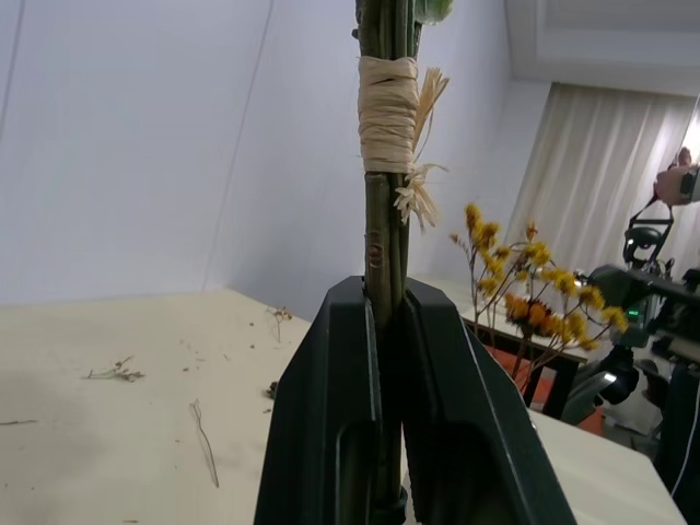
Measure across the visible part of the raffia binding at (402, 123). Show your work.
Real span ≈ 3.0 cm
Edges: (400, 212), (404, 58)
Span in the image = sqrt((404 - 400)^2 + (212 - 58)^2) = 154 px
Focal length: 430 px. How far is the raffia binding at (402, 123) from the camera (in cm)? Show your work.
Depth = focal length * real span / span in the image = 430 * 3.0 / 154 = 8.4 cm
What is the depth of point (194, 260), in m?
0.74
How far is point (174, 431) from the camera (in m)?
0.34
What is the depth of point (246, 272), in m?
0.86
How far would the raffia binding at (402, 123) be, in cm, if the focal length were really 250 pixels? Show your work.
Depth = focal length * real span / span in the image = 250 * 3.0 / 154 = 4.9 cm
